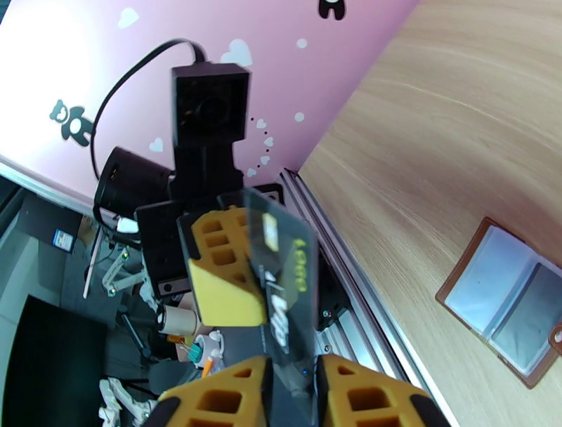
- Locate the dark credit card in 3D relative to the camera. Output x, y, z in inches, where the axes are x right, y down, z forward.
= (-0.1, 0.3, 3.4)
